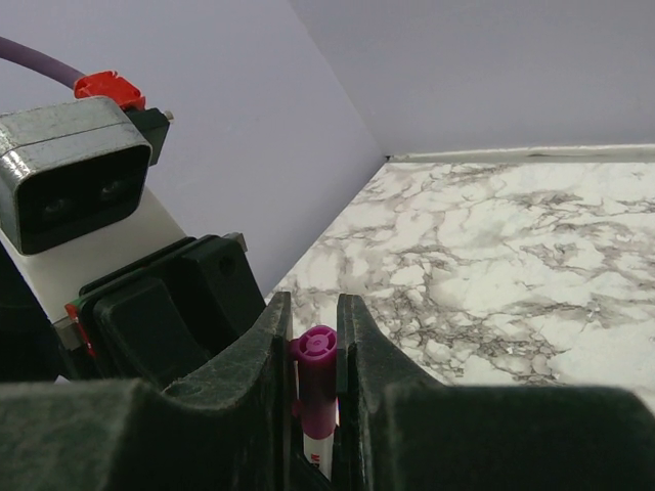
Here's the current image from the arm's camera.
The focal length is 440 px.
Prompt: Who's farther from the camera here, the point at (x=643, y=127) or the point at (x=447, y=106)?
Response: point at (x=447, y=106)

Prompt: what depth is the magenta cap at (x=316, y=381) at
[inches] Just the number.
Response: 5

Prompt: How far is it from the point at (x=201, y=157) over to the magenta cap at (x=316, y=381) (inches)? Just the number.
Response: 27

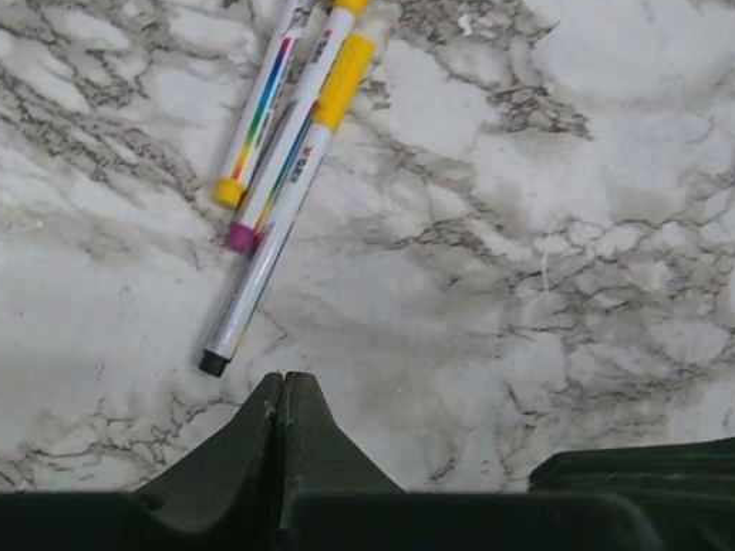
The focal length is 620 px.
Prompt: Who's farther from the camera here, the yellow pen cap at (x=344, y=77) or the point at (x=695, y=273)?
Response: point at (x=695, y=273)

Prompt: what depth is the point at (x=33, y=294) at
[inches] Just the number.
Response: 7

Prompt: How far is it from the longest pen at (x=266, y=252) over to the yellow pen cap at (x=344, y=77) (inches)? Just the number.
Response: 3

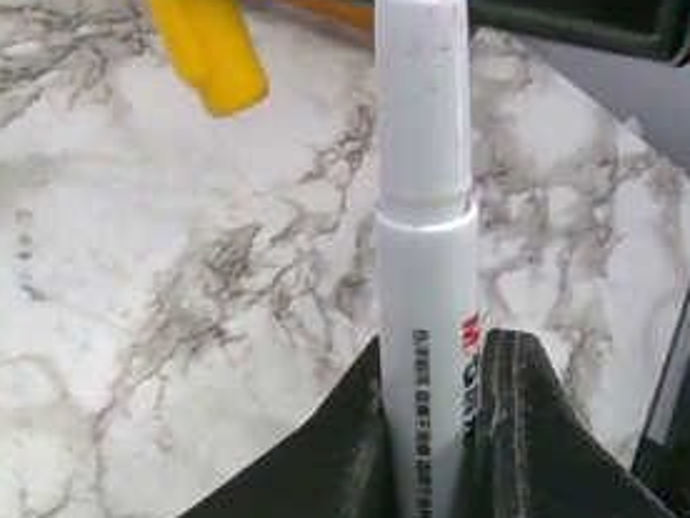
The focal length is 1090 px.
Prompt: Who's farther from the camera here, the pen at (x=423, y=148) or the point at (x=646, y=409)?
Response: point at (x=646, y=409)

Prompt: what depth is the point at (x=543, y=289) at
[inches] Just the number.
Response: 22

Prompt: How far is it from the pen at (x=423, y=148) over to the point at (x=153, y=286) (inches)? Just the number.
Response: 14

